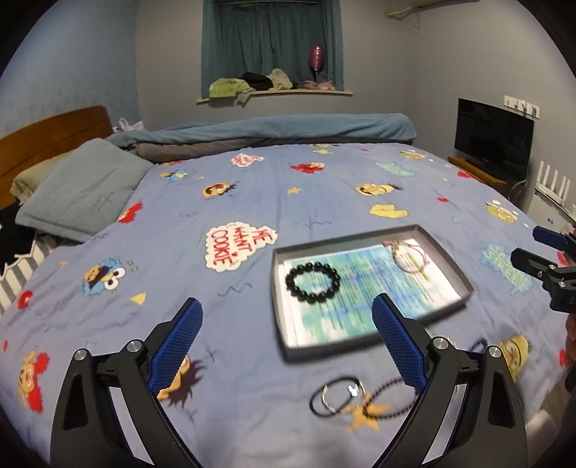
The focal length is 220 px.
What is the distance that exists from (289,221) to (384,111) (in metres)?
2.421

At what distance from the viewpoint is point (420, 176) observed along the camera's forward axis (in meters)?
0.703

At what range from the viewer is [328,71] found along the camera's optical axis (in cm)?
198.5

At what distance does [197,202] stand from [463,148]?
1868mm

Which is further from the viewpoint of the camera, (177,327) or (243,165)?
(243,165)

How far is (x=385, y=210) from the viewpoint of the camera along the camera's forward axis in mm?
517

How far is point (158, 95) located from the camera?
1630mm

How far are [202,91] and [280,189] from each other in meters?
1.887

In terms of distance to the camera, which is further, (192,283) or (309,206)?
(309,206)

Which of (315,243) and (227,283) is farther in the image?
(315,243)

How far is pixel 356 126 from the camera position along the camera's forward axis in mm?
1104

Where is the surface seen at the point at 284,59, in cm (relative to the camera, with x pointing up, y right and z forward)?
(222.6, -4.9, 211.3)

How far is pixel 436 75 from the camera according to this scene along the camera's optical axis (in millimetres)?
1311

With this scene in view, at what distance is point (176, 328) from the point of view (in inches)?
3.13

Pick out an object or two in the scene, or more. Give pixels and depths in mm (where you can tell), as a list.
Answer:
- folded blue duvet (281, 131): 1092 mm
- pink cord bracelet (410, 256)
- shallow grey tray (464, 274)
- TV (493, 137)
- dark bead necklace (391, 400)
- black bead bracelet (312, 282)

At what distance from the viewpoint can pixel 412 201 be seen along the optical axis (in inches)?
21.66

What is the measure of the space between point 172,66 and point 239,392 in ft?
8.304

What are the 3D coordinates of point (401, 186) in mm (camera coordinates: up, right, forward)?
(167, 367, 639)
